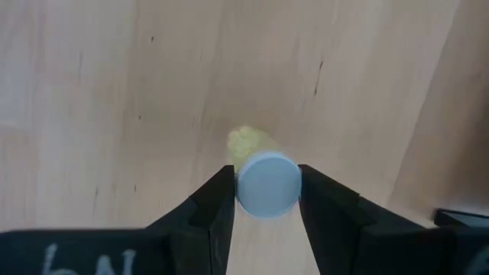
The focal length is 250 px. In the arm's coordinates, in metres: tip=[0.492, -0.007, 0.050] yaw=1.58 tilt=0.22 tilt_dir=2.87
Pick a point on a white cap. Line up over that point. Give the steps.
White cap: pixel (266, 183)
Going straight down, the gripper lands at: (267, 177)
Offset right in the picture ≈ -0.003 m
Offset up in the picture ≈ 0.003 m
Picture right, in the arm's axes = (cos(yaw), sin(yaw)) = (cos(1.58), sin(1.58)) = (-0.009, 1.000)
Picture up, in the arm's axes = (-sin(yaw), cos(yaw)) = (-1.000, -0.009)
Move = offset right * picture right + offset up * picture up = -0.003 * (-0.009, 1.000) + 0.003 * (-1.000, -0.009) = (-0.003, -0.003) m
Target = tip + move = (0.492, -0.007) + (-0.003, -0.003) = (0.489, -0.010) m
Length of the move = sqrt((-0.003)^2 + (-0.003)^2) = 0.004 m
Lined up before the move (within 0.02 m)? 0.004 < 0.02, so yes
